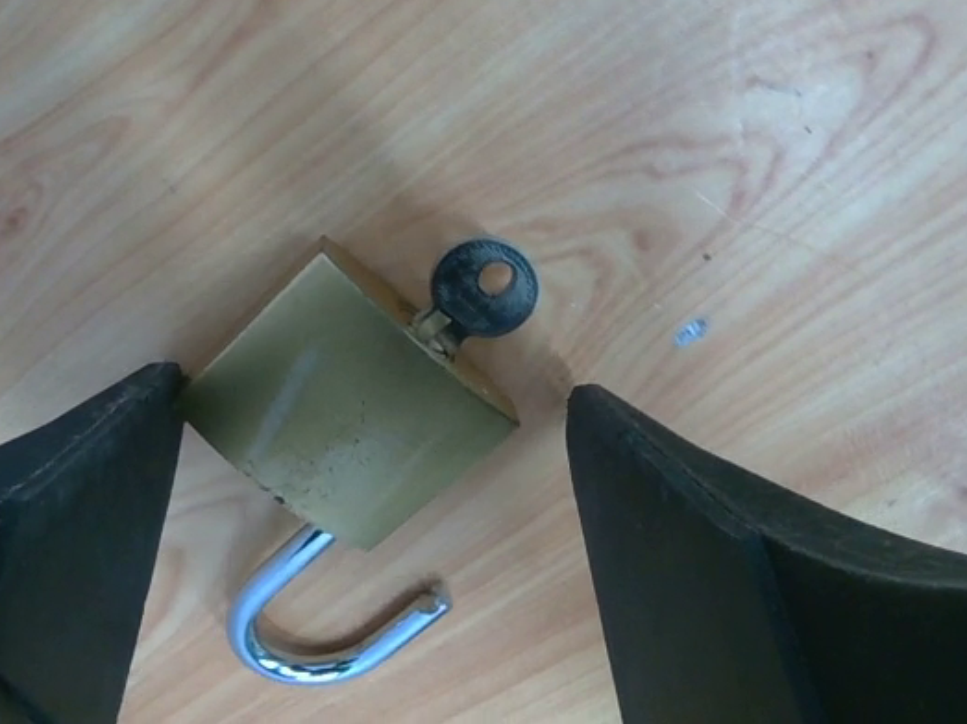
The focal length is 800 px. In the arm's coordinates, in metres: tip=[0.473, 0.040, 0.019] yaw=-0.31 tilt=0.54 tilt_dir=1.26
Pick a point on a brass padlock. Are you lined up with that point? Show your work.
Brass padlock: at (348, 422)
Where the gripper would land: (374, 389)
Gap right in the picture ≈ -0.004 m
Gap up in the picture ≈ 0.000 m
Picture right, in the arm's axes = (cos(yaw), sin(yaw)) = (cos(-0.31), sin(-0.31)) = (0.952, -0.305)
Picture up, in the arm's axes = (-sin(yaw), cos(yaw)) = (0.305, 0.952)
Move = gap right · picture right + gap up · picture up = -0.004 · (0.952, -0.305) + 0.000 · (0.305, 0.952) = (-0.004, 0.001) m
Goal = tip + move = (0.473, 0.040) + (-0.004, 0.001) = (0.469, 0.041) m
Length of the move = √((-0.004)² + 0.001²) = 0.004 m
Lined up (within 0.02 m)? 0.004 < 0.02, so yes
